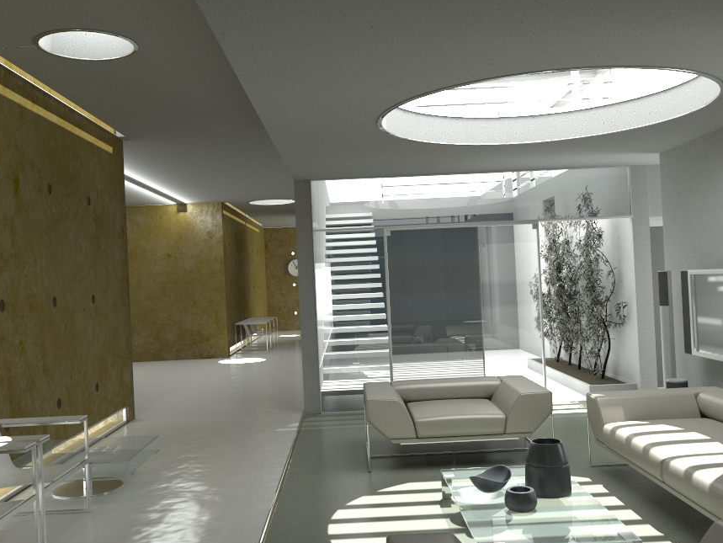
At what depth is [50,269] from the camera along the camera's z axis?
6.51 metres

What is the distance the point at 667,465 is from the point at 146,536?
10.3ft

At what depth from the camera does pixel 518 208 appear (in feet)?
28.5

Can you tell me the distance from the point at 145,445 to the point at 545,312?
6652mm

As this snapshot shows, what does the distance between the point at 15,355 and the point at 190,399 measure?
14.8 ft

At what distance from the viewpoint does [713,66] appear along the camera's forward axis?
450 centimetres

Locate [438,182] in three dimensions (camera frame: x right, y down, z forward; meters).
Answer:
(0.90, -1.03, 8.67)

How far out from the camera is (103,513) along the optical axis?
5.11 m

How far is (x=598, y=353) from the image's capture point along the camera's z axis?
376 inches

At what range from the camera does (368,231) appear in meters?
8.64

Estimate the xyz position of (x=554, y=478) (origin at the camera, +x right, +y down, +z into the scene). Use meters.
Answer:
(1.11, 1.20, 4.32)

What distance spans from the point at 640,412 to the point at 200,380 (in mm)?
8213

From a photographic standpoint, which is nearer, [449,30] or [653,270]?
[449,30]

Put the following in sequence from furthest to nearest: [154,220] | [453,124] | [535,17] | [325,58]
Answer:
1. [154,220]
2. [453,124]
3. [325,58]
4. [535,17]

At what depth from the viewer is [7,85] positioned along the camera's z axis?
5.82 meters

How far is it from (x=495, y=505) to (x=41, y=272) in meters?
4.25

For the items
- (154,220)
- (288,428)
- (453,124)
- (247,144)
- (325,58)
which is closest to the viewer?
(325,58)

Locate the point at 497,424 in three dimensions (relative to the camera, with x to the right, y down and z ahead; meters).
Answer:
(1.07, 1.20, 5.87)

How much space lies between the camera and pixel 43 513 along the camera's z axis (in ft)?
14.4

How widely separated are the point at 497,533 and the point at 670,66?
2.87 meters

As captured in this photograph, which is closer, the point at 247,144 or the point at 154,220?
the point at 247,144

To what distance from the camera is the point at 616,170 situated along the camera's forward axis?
871 centimetres
